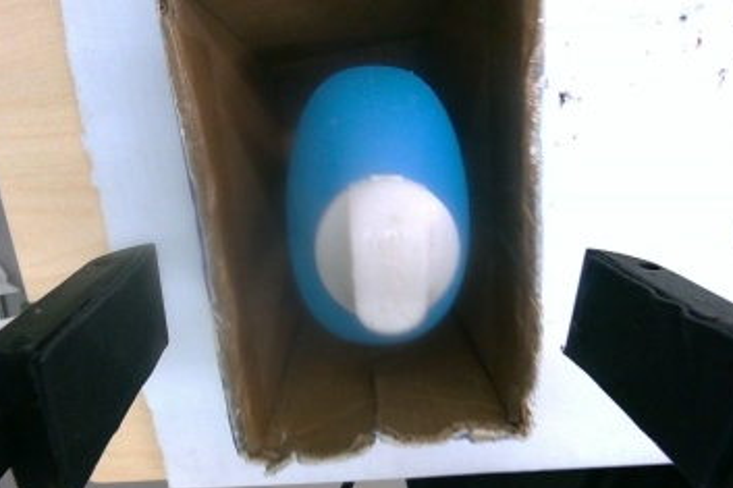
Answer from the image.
Prompt: Does the white cap seen at (387, 235) come in wider than 20 millimetres? (Y/N)
Response: Y

Prompt: Given the location of the white cap seen at (387, 235), what camera-frame translation (left/right, up/down, forward/back) would bring the box seen at (327, 395) to it?
Response: 16 millimetres to the right, 60 millimetres up and 52 millimetres back

Prompt: Picture-wise, does getting the box seen at (327, 395) to the blue bottle require moving it down or up?
Response: up

